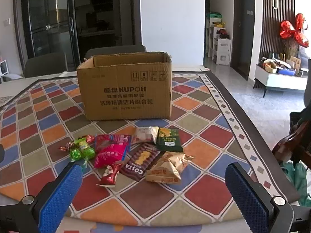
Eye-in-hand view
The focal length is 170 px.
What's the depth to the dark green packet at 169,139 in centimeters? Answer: 36.7 centimeters
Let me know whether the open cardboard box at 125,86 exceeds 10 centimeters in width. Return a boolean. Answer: true
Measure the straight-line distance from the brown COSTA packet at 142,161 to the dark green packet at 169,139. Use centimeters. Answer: 8.1 centimeters
